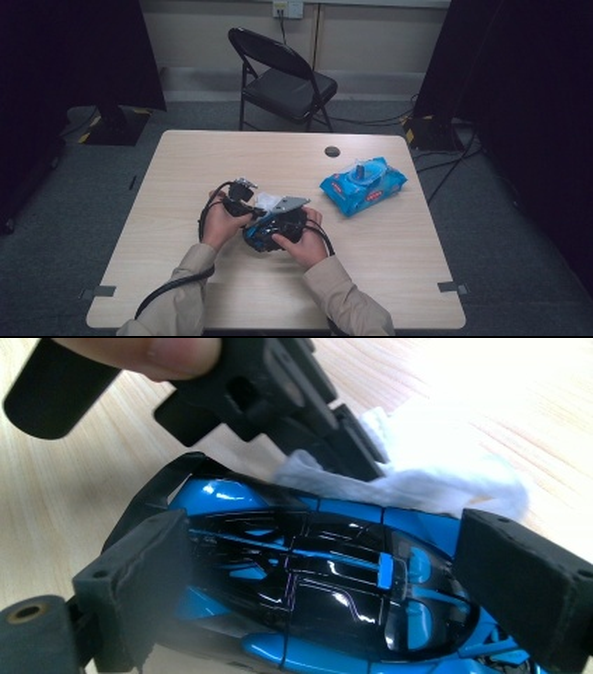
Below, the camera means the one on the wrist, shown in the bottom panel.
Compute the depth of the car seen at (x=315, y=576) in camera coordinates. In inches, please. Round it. It's roughly 4 inches from the lens.
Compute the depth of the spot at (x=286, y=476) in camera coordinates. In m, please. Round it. Maybe 0.12 meters.
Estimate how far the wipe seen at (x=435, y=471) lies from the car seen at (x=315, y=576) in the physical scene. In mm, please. Straight line: 61 millimeters.
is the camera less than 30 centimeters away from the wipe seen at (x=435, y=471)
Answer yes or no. Yes
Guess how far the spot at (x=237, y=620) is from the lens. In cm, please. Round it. Looks like 9 centimeters.
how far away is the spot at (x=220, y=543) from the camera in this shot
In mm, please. The spot at (x=220, y=543) sits about 101 millimeters away.
